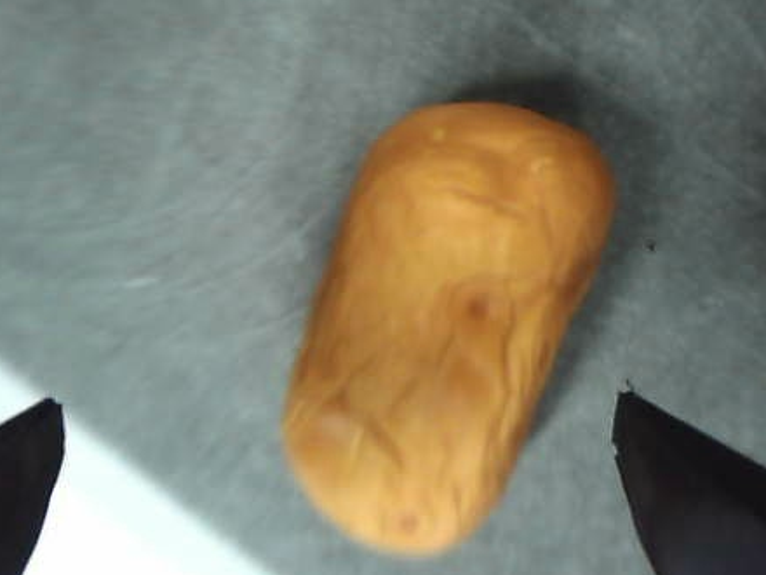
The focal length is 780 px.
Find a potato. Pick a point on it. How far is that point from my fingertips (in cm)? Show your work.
Where the fingertips would meet: pixel (342, 423), depth ~ 12.3 cm
Potato: pixel (474, 227), depth ~ 13.0 cm
Forward = object depth - fingertip depth = 13.0 - 12.3 = 0.7 cm
Right of the fingertips ~ 2.2 cm
Down from the fingertips ~ -3.1 cm
Total distance = sqrt(forward**2 + right**2 + down**2) = sqrt(0.7**2 + 2.2**2 + (-3.1)**2) = 3.9 cm
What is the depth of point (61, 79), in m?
0.190
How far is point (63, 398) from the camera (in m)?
0.205
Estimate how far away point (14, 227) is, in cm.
19.9
